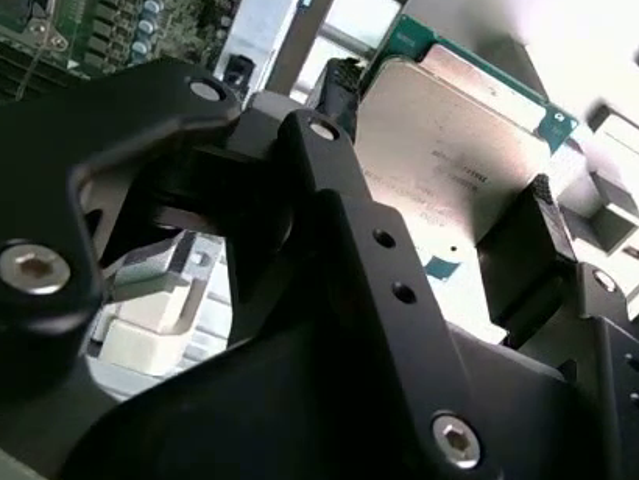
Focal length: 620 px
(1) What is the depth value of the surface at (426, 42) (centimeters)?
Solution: That's 13.2 cm.
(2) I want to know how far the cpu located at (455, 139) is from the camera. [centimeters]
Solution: Roughly 13.8 cm.
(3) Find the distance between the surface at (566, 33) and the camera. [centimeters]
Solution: About 36.1 cm.
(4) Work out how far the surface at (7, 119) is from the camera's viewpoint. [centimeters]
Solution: About 8.4 cm.
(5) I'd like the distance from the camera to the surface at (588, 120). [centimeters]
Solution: That's 39.0 cm.
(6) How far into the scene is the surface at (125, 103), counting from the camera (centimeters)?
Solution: Somewhere near 9.8 cm.
